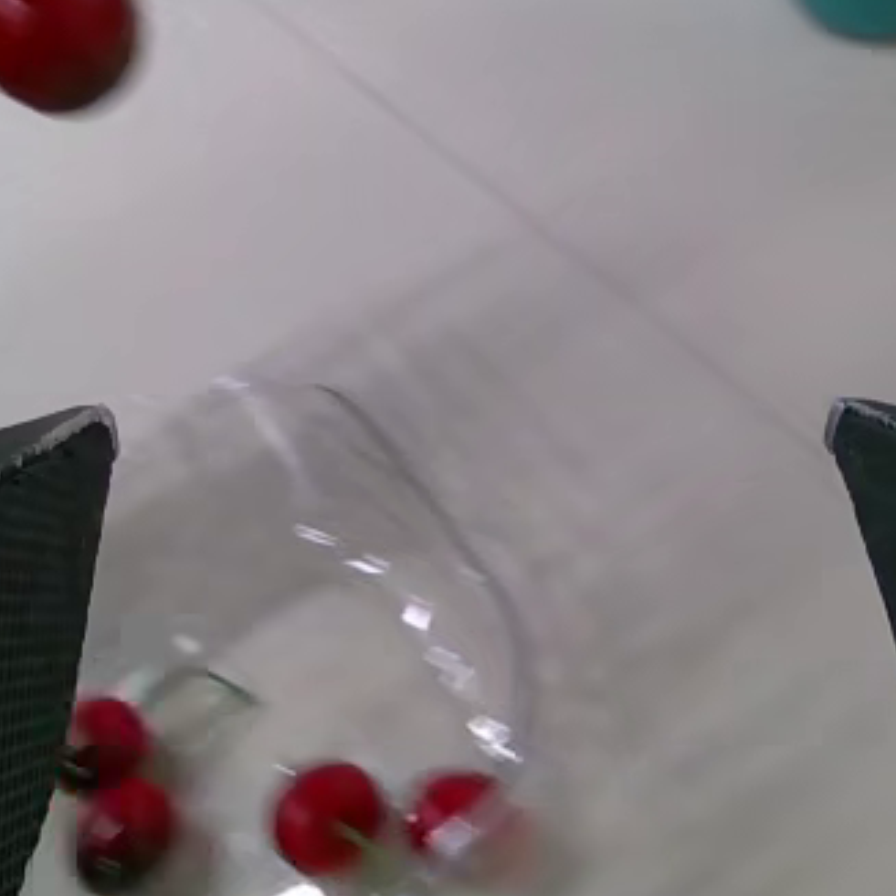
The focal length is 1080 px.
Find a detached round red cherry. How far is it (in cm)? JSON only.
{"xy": [124, 837], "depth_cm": 29.0}
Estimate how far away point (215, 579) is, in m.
0.374
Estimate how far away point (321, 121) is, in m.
0.549
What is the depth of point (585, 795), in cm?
29.2
